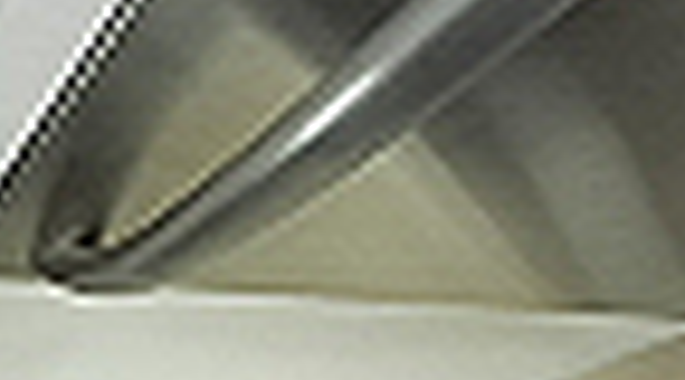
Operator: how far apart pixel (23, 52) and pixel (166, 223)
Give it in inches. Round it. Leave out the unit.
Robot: 3
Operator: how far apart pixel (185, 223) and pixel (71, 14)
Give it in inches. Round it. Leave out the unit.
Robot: 3
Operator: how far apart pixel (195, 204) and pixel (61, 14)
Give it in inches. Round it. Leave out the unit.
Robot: 3
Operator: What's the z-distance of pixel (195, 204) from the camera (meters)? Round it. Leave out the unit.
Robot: 0.29
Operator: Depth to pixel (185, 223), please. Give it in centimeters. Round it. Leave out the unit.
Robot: 30
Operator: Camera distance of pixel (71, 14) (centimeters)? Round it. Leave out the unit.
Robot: 26
